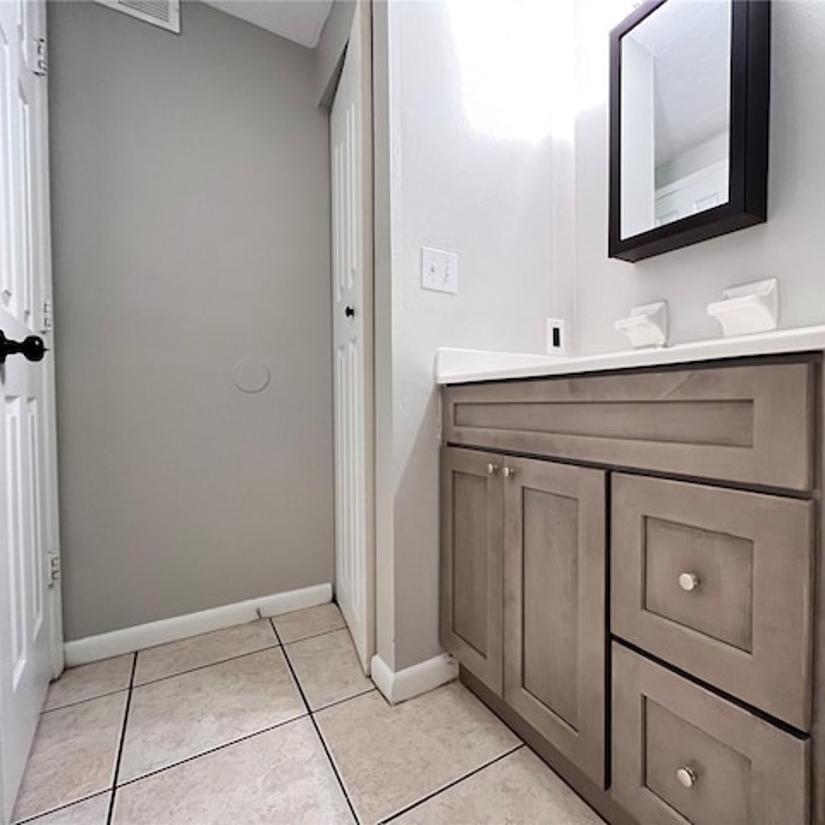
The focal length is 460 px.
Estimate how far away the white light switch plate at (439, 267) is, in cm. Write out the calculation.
Edge pixels: (439, 249), (439, 292)
True size ≈ 12.1 cm
Size in pixels = 292 - 249 = 43 px
Depth = focal length * true size / size in pixels = 460 * 12.1 / 43 = 129.4 cm
